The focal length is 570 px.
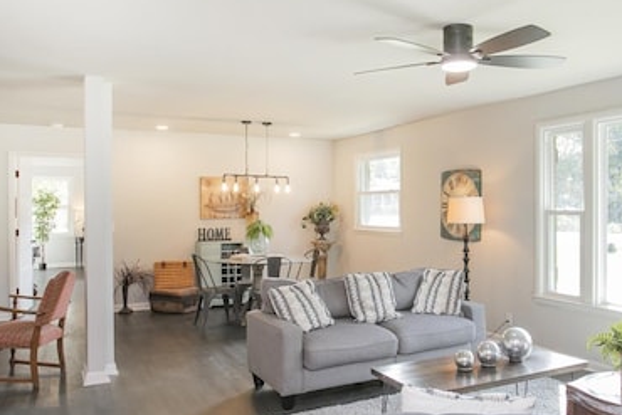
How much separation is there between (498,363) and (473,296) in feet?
8.95

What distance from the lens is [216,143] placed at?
8.54 metres

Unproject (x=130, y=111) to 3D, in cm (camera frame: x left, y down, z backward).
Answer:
(203, -110, -670)

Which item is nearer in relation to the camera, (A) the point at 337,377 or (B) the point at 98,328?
(A) the point at 337,377

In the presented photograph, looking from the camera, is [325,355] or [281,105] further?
[281,105]

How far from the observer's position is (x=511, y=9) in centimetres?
303

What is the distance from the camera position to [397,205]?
7.81m

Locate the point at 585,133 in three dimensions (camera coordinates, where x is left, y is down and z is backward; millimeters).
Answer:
(-2471, -665, -4848)

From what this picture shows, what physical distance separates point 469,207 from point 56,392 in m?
4.02

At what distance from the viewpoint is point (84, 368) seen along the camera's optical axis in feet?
17.3

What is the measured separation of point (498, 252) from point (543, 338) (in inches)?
39.7

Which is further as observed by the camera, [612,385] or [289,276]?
[289,276]

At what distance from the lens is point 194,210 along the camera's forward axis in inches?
332

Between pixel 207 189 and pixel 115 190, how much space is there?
124 centimetres

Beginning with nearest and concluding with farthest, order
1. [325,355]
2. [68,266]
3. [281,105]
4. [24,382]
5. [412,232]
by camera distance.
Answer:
[325,355], [24,382], [281,105], [412,232], [68,266]

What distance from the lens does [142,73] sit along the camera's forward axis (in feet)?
15.7

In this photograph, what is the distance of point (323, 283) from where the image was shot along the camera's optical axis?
4977 millimetres

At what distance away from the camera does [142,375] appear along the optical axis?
5106 millimetres

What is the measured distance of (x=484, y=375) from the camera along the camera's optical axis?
11.1 feet

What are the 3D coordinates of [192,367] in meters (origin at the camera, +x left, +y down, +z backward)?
(1.06, 1.46, -5.34)

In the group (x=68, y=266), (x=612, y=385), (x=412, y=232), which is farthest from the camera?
(x=68, y=266)

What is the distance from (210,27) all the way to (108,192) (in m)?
2.13

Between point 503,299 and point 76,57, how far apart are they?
451cm
